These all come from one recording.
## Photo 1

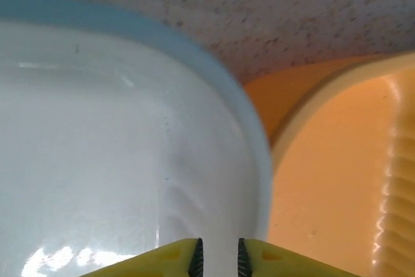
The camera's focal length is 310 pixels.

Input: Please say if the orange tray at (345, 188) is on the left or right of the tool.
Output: right
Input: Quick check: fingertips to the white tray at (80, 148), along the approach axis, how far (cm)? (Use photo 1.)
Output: 4.3cm
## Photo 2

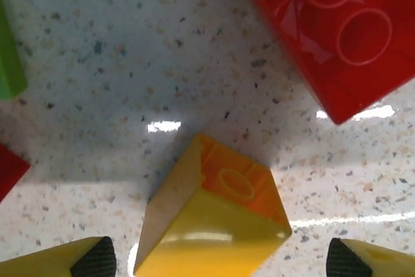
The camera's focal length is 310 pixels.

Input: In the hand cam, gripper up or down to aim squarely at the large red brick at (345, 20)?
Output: up
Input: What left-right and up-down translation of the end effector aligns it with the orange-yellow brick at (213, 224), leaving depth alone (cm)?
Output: left 0.2cm; up 1.3cm
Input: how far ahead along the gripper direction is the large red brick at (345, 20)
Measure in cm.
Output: 0.5cm
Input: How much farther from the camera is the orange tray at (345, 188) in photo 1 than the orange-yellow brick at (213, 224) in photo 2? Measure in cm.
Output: 12.2cm
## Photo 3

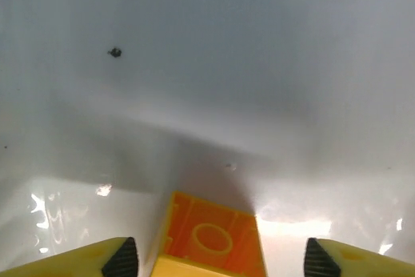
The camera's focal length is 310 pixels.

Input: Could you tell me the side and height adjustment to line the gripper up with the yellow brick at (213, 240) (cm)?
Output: left 0.2cm; up 0.3cm
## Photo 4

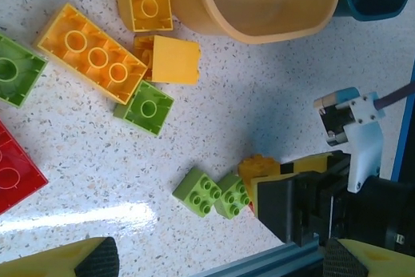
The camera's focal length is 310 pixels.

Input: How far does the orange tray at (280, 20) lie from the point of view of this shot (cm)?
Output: 29.5cm
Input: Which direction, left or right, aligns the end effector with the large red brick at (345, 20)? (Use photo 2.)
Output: right
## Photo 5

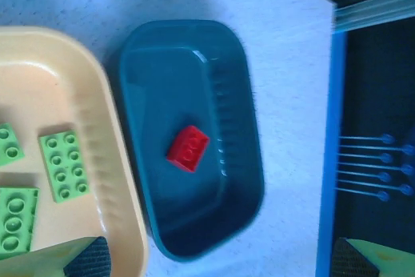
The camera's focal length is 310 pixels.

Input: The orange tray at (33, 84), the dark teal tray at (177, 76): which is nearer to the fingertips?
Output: the orange tray
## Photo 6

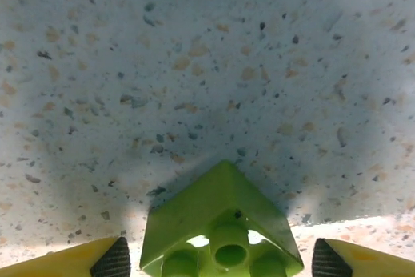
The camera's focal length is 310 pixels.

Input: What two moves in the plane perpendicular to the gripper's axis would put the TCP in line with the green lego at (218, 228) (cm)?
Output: left 0.1cm; up 2.1cm
